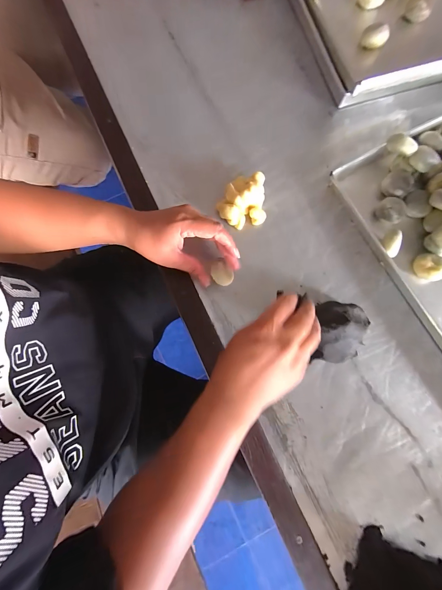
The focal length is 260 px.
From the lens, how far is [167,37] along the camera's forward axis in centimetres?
46.6

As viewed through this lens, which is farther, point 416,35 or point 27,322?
point 416,35

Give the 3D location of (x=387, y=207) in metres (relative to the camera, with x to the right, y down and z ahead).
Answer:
(0.244, -0.130, 0.391)

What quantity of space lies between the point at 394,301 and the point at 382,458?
215mm

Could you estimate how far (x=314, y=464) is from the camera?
342 millimetres

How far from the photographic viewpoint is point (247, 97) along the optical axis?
1.462ft

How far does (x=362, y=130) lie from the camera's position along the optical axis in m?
0.46

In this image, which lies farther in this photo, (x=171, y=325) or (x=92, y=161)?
(x=171, y=325)

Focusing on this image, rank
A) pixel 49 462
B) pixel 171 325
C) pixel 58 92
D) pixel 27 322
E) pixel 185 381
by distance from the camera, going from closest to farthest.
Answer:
pixel 49 462 → pixel 27 322 → pixel 185 381 → pixel 58 92 → pixel 171 325

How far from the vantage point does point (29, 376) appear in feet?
0.81

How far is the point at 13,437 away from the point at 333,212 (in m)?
0.47

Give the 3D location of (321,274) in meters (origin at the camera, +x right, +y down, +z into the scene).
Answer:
(0.153, -0.031, 0.400)

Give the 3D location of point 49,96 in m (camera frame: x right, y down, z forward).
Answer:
(-0.412, -0.473, 0.592)

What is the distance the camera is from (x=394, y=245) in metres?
0.37

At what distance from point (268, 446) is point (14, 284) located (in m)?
0.35

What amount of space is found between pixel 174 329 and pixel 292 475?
811 mm

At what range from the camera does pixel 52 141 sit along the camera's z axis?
0.61 meters

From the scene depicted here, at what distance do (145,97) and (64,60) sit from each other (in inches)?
19.67

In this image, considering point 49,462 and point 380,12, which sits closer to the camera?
point 49,462

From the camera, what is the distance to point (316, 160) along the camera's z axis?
43.0 centimetres

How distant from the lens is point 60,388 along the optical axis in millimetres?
272

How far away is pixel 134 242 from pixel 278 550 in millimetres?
1200

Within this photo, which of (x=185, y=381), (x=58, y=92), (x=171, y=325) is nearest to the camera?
(x=185, y=381)
